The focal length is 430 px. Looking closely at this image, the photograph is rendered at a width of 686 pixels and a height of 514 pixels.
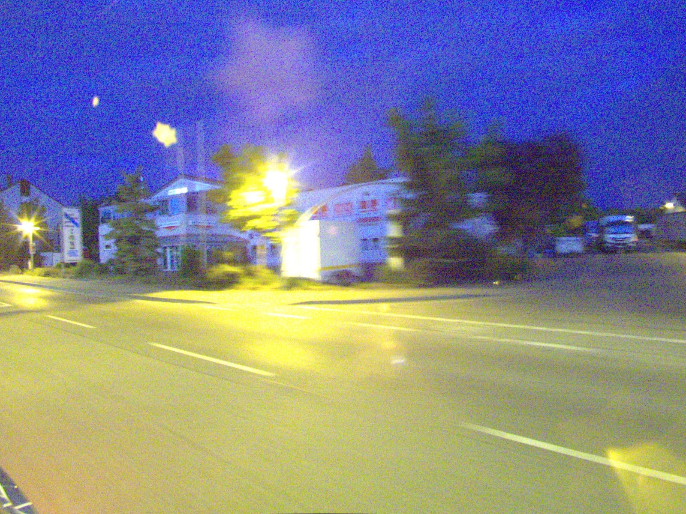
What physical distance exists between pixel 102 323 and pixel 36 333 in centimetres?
144

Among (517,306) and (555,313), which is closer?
(555,313)

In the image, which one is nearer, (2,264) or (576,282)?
(576,282)

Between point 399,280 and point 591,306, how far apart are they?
6.54m

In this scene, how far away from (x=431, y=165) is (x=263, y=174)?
22.4 feet

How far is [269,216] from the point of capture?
16.3 m

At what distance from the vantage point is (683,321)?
28.2 ft

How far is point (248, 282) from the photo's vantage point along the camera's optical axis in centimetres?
1647

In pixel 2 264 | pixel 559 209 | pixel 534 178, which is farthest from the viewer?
pixel 2 264

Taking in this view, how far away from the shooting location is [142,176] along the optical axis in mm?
23187

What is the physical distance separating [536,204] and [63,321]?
18157 millimetres

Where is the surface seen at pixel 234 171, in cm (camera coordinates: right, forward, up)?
(-387, 1507, 294)

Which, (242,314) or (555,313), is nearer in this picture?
(555,313)

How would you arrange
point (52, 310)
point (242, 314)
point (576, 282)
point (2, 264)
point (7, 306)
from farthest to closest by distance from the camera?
point (2, 264), point (576, 282), point (7, 306), point (52, 310), point (242, 314)

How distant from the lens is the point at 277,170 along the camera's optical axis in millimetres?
17733

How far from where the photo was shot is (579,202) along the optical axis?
42249 mm

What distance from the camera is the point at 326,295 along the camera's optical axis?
1352 cm

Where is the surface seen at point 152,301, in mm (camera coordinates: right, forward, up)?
(-6870, 15188, -1548)

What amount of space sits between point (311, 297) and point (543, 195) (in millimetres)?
11904

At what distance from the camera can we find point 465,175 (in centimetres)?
1621

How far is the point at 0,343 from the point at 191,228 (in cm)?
3370

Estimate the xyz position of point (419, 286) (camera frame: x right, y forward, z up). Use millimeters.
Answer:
(2725, 15329, -1008)

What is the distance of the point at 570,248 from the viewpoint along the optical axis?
33807 millimetres
